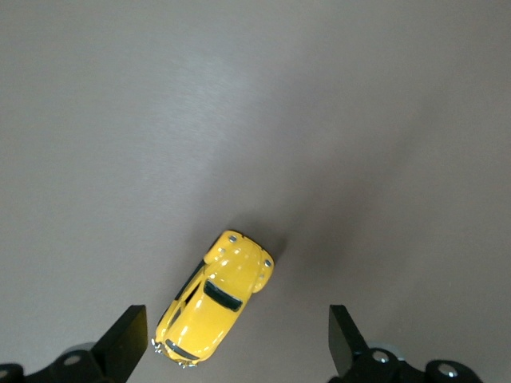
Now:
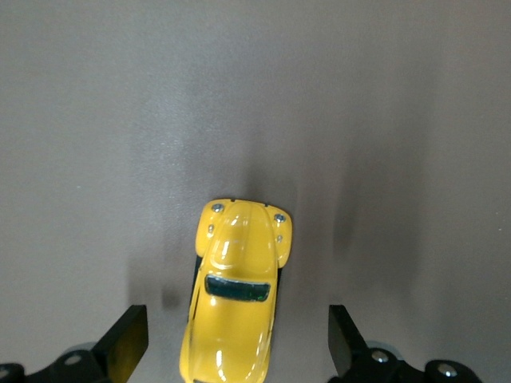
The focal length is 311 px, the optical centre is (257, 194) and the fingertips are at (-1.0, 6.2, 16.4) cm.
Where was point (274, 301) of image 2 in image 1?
[239, 314]
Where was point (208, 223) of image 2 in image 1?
[222, 246]
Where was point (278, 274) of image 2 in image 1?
[250, 297]
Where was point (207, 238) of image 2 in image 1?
[216, 255]
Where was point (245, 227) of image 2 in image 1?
[245, 259]
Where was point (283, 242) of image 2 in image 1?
[263, 279]
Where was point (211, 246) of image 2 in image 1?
[217, 262]
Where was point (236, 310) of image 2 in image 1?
[216, 309]
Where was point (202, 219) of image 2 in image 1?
[219, 241]
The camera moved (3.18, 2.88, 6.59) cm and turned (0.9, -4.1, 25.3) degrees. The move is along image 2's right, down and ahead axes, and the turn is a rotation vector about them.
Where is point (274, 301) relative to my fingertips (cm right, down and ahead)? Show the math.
Same point in image 1: (239, 314)
Lens distortion: small
Without the rotation = (239, 314) rotated by (-0.9, 4.1, -25.3) degrees = (315, 311)
Parallax in x = 315 - 274 = 41 px
Pixels from centre = 315 - 257 = 58 px
Depth = (focal length * move right - pixels from centre * move ahead) / parallax = (311 * 3.18 - 58 * 6.59) / 41 = (988.98 - 382.22) / 41 = 606.76 / 41 = 14.8 cm
Right of the camera = (x - centre x) * depth / focal length = (274 - 257) * 14.8 / 311 = 0.8 cm
Down from the camera = (y - centre y) * depth / focal length = (301 - 194) * 14.8 / 311 = 5.1 cm
Offset = (right, down, depth) - fingertips = (0.8, 5.1, 14.8) - (-1.0, 6.2, 16.4) = (1.8, -1.1, -1.6) cm
If I closed now, would that point be between the fingertips? maybe
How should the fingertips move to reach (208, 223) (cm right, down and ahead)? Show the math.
Same point in image 1: (222, 246)
Lens distortion: small
Without the rotation = (222, 246) rotated by (-0.9, 4.1, -25.3) degrees = (270, 256)
Parallax in x = 270 - 208 = 62 px
Pixels from centre = 270 - 257 = 13 px
Depth = (focal length * move right - pixels from centre * move ahead) / parallax = (311 * 3.18 - 13 * 6.59) / 62 = (988.98 - 85.67) / 62 = 903.31 / 62 = 14.6 cm
Right of the camera = (x - centre x) * depth / focal length = (208 - 257) * 14.6 / 311 = -2.3 cm
Down from the camera = (y - centre y) * depth / focal length = (223 - 194) * 14.6 / 311 = 1.4 cm
Offset = (right, down, depth) - fingertips = (-2.3, 1.4, 14.6) - (-1.0, 6.2, 16.4) = (-1.3, -4.8, -1.8) cm
If I closed now, would that point be between the fingertips? no
